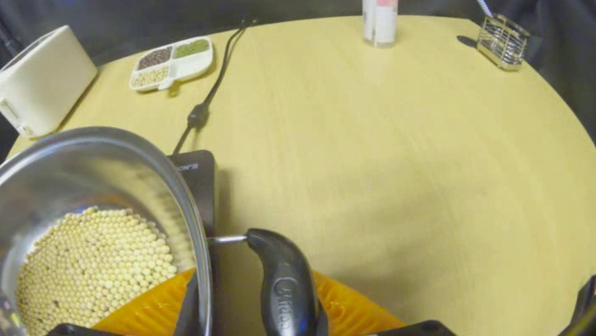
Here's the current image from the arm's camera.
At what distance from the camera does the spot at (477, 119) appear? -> about 32.8 cm
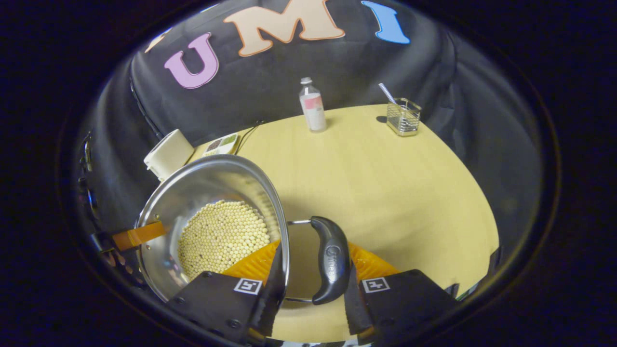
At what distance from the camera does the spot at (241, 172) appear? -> about 17.6 cm
